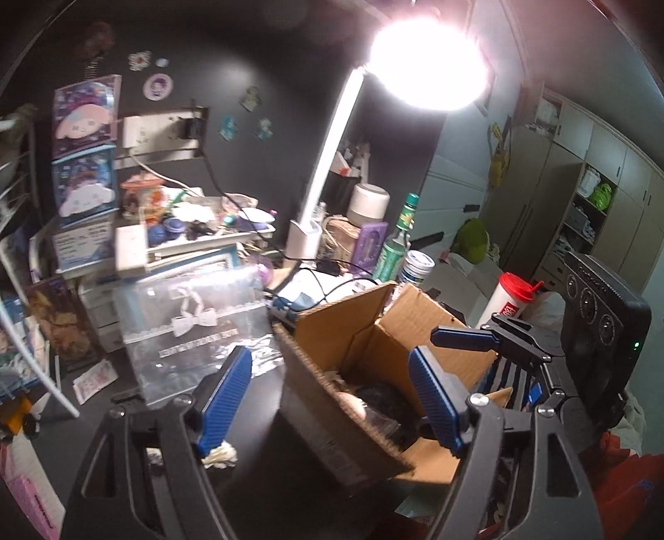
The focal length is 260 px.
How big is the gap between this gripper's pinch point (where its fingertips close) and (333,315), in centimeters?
11.6

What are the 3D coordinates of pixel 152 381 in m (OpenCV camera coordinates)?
(-0.234, 0.132, 0.252)

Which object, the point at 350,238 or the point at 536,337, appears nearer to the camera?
the point at 536,337

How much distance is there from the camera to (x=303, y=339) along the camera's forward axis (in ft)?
0.78

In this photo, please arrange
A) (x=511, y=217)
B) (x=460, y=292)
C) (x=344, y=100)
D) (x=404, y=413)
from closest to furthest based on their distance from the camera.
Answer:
(x=404, y=413)
(x=344, y=100)
(x=460, y=292)
(x=511, y=217)

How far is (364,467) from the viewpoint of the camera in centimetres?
17.9

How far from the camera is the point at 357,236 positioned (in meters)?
0.58

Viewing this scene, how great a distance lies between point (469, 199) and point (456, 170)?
447mm

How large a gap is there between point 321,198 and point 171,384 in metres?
0.53

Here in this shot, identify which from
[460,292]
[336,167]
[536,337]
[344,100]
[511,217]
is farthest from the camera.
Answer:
[511,217]

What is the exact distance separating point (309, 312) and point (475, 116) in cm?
157.2

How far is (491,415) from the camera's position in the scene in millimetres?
65

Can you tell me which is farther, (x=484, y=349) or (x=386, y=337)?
(x=386, y=337)

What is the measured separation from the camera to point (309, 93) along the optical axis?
1.494 ft

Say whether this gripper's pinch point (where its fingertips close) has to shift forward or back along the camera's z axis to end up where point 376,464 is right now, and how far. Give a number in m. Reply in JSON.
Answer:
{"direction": "forward", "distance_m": 0.028}

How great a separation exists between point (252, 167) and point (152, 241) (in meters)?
0.29

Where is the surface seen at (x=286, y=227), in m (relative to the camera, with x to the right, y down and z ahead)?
(-0.115, -0.138, 0.639)

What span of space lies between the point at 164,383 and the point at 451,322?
377 mm

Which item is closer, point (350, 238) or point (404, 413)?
point (404, 413)

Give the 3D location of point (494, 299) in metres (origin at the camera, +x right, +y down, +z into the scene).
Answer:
(0.343, 0.040, 0.453)

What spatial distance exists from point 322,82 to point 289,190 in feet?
0.93

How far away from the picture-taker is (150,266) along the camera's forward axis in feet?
0.89

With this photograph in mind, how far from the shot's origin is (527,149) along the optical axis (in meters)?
1.69

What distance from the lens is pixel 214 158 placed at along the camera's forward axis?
419 mm

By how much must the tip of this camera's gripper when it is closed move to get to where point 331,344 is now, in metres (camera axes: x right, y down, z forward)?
(0.001, 0.038, 0.154)

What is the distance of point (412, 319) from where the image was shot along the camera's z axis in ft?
1.01

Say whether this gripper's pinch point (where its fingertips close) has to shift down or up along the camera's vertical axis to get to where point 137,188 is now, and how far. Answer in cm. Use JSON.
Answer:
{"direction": "up", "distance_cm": 16.2}
